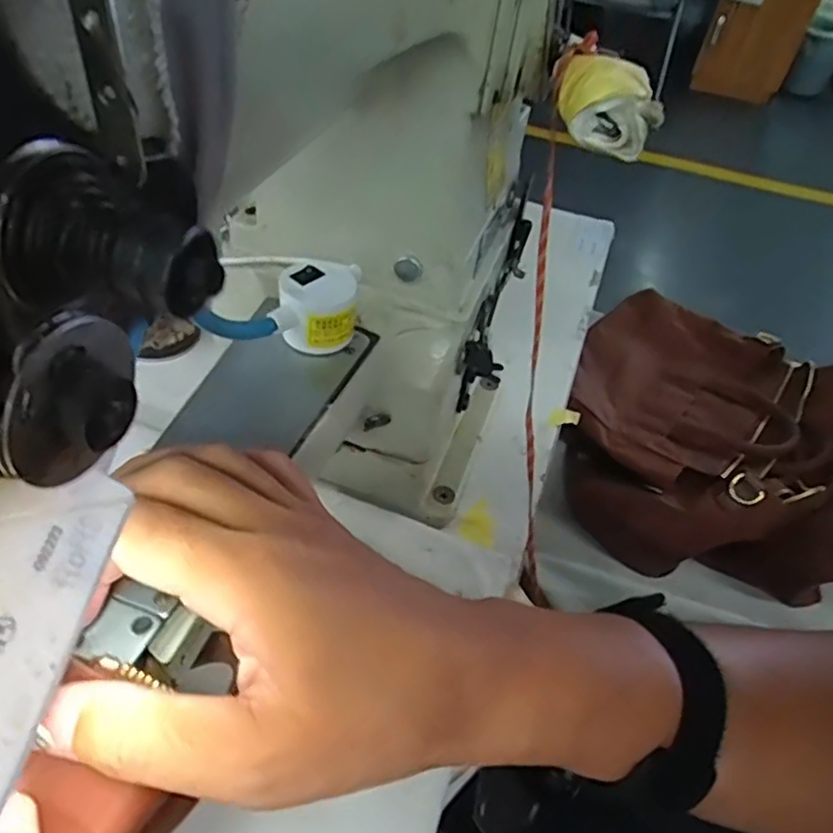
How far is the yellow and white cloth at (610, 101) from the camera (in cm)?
27.2
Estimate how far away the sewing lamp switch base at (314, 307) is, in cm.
32.3
